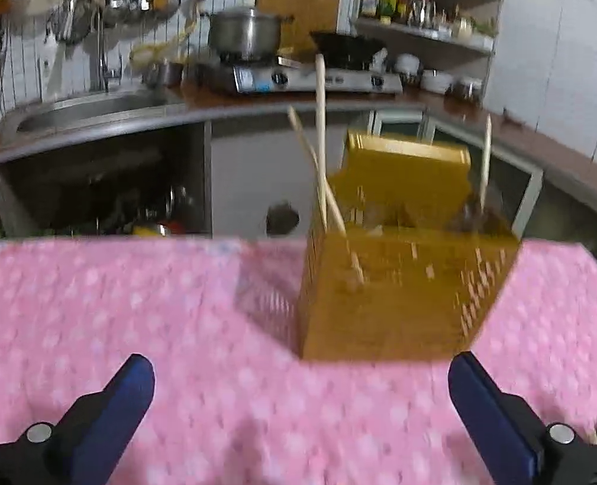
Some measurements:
Input: Please determine how far apart the pink tablecloth @ x=63, y=329 and the yellow utensil basket @ x=394, y=294 are. I need it in mm.
Output: About 281 millimetres apart.
Input: The point at x=477, y=132 to the point at x=420, y=294, how far, in mm?
Output: ~1179 millimetres
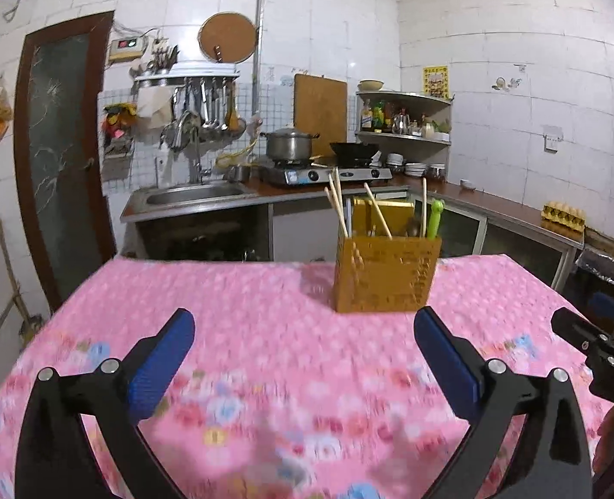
Input: Please determine how far apart the yellow utensil holder @ x=385, y=276 and the pink tablecloth @ x=260, y=306 are. I need it in mm.
Output: About 199 millimetres apart.
Input: The point at x=121, y=259 to the point at x=104, y=319, how far, in mm?
Output: ~233 millimetres
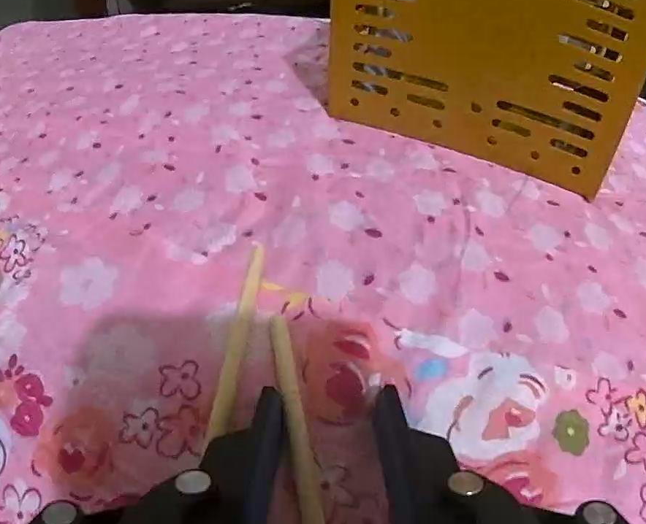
Input: Please determine how far apart the table @ x=178, y=152 and the point at x=120, y=17 are. I need it in mm.
Output: About 271 millimetres apart.
Input: The point at x=86, y=61 to the point at x=8, y=76, how far, in mm?
Output: ~75 millimetres
